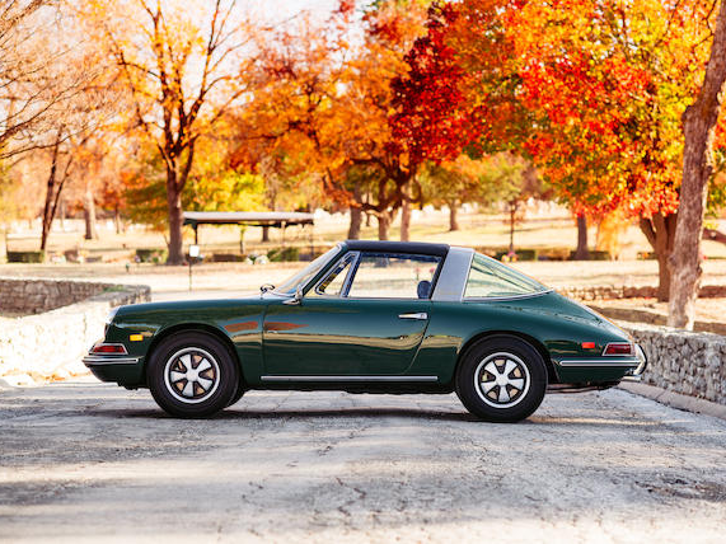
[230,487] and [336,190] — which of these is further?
[336,190]

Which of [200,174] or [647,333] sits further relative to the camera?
[200,174]

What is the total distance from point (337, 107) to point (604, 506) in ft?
117

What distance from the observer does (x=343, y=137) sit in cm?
4058

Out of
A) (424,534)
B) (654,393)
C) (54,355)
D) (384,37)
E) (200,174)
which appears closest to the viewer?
(424,534)

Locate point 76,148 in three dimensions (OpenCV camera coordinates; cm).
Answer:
(-1392, -603, 4884)

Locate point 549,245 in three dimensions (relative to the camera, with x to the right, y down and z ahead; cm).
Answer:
(1276, -178, 6798)

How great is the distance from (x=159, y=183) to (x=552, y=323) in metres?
59.2

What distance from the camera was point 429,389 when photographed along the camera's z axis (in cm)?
825

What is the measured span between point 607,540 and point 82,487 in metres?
2.87

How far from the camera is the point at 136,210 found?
67083mm

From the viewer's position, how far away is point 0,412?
924cm

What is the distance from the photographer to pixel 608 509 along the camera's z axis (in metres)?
5.36

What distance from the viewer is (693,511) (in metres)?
5.44

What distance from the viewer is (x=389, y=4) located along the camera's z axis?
46392mm

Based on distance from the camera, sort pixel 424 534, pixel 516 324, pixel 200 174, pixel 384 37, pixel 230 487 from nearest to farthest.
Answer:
pixel 424 534, pixel 230 487, pixel 516 324, pixel 384 37, pixel 200 174

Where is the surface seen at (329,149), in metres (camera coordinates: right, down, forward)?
(-1.38, -5.12, 41.75)

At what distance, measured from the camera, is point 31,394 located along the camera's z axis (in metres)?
11.1

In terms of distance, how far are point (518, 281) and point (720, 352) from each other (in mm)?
3082

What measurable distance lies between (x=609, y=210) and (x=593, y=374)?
20411 millimetres

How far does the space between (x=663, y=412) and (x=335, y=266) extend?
4.13 meters

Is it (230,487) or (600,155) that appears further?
(600,155)

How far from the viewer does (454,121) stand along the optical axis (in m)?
29.7
